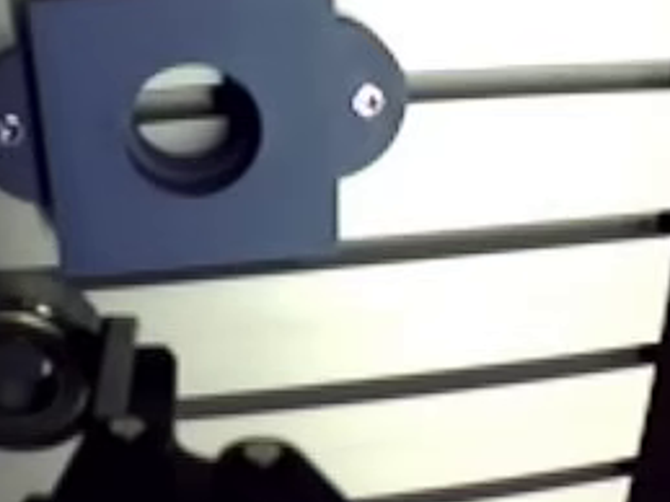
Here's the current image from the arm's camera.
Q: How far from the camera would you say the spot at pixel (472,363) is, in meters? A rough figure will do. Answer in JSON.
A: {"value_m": 0.32}
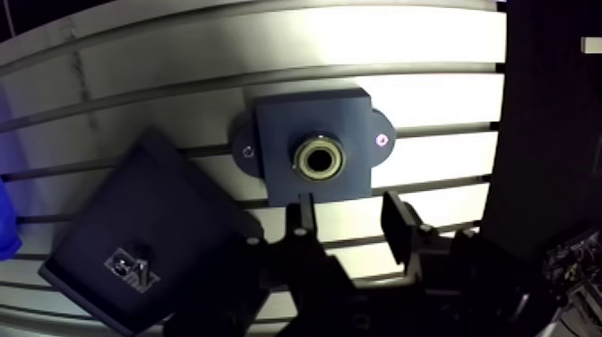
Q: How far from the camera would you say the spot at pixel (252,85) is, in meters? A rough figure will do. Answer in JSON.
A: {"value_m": 0.23}
